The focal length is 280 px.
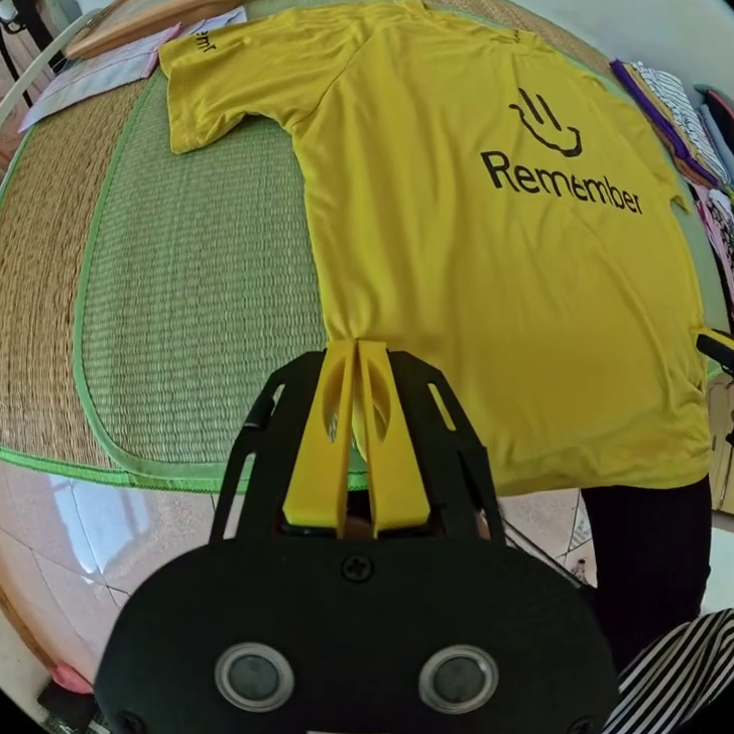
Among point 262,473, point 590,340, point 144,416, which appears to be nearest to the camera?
point 262,473

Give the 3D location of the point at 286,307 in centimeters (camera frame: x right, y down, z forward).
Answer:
(-5.2, -3.8, 17.5)

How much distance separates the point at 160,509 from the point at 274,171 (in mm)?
892

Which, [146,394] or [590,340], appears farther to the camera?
[590,340]

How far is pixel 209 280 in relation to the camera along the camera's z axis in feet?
0.556

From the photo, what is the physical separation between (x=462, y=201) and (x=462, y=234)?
3.2 cm

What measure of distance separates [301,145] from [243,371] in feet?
0.584

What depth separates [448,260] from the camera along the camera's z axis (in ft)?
0.611

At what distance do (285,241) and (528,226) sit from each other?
0.658ft

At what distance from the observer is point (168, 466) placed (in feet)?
0.520

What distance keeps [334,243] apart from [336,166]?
67 mm

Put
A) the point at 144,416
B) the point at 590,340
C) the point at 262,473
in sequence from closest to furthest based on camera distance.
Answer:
the point at 262,473, the point at 144,416, the point at 590,340

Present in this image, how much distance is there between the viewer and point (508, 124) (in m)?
0.207

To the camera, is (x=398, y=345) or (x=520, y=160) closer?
(x=398, y=345)

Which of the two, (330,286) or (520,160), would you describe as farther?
(520,160)

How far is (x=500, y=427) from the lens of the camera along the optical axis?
0.185 metres

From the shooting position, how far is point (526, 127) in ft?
0.693

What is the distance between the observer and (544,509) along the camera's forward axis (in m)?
0.787

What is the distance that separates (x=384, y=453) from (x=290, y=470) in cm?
2.6

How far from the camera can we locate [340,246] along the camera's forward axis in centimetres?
17.6

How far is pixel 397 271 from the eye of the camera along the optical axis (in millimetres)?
180

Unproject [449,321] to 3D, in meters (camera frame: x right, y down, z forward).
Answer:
(0.055, -0.030, 0.184)

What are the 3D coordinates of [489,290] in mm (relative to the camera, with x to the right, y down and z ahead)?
(90, -55, 191)
